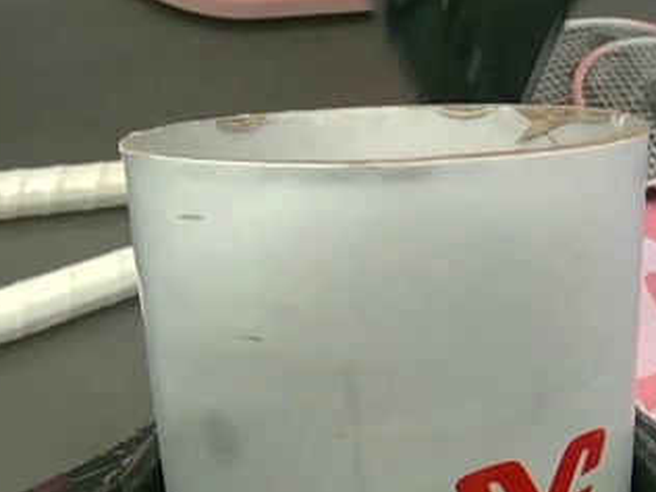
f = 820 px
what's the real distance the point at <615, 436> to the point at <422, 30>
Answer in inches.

7.8

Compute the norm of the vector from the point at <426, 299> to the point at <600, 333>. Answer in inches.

0.9

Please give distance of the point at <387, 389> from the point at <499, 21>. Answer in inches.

8.3

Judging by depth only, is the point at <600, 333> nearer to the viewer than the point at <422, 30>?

yep

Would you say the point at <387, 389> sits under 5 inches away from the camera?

yep

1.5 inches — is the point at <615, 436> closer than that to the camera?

nope

